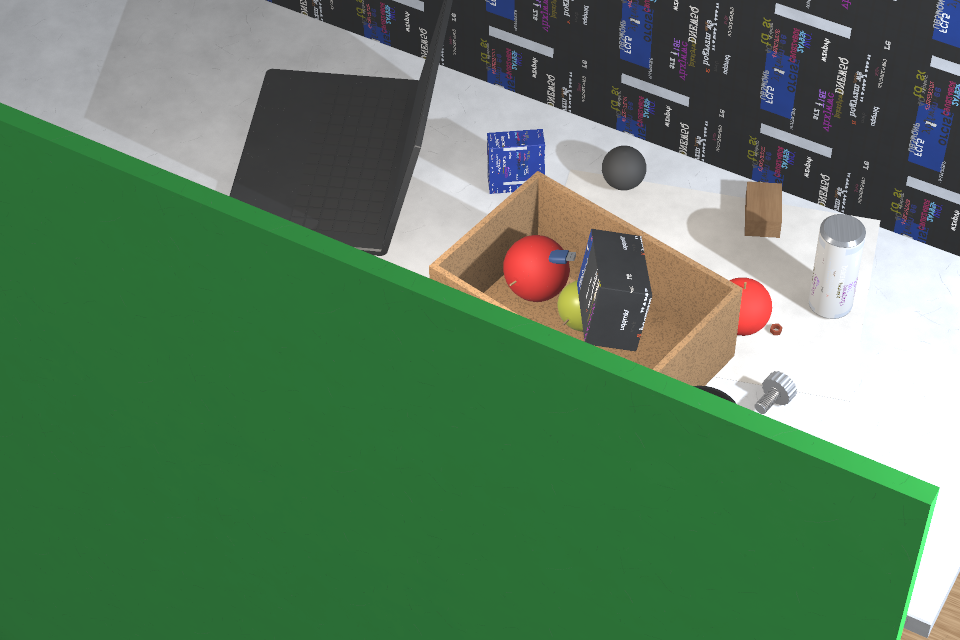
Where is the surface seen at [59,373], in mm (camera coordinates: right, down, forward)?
(-463, 59, 2252)

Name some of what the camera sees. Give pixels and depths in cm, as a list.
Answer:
- bolt (776, 391): 235.1 cm
- ball (624, 168): 256.0 cm

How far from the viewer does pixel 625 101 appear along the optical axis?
10.010ft

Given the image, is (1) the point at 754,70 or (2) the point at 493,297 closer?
(2) the point at 493,297

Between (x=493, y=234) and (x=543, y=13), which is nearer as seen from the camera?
(x=493, y=234)

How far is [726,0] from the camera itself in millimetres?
2812

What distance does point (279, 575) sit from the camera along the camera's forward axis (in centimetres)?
232.0

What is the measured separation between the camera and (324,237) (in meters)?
1.848

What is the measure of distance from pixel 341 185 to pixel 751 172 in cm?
71.6

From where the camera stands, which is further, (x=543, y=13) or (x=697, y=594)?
(x=543, y=13)

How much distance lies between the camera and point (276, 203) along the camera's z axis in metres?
2.581

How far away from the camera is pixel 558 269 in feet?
7.961

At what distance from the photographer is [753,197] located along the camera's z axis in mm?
2550

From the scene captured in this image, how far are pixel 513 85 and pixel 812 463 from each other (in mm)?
1560

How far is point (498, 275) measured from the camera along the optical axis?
2496mm

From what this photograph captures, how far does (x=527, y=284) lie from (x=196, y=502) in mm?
467

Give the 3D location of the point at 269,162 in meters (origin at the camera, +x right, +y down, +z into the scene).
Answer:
(-0.271, -0.203, 2.629)

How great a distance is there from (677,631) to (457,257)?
0.600 meters
